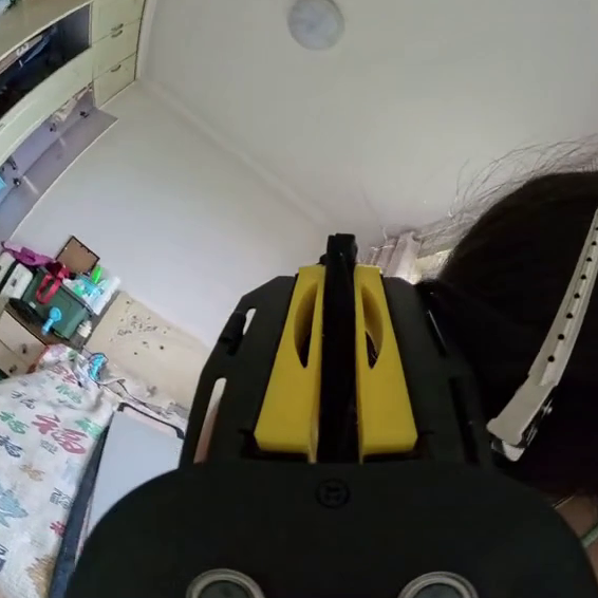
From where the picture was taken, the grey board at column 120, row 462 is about 1.25 m away.
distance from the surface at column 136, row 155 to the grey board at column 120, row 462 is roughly 3.70 m
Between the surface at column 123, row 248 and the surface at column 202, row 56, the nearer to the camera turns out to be the surface at column 202, row 56.
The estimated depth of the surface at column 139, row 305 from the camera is 3.42 m.
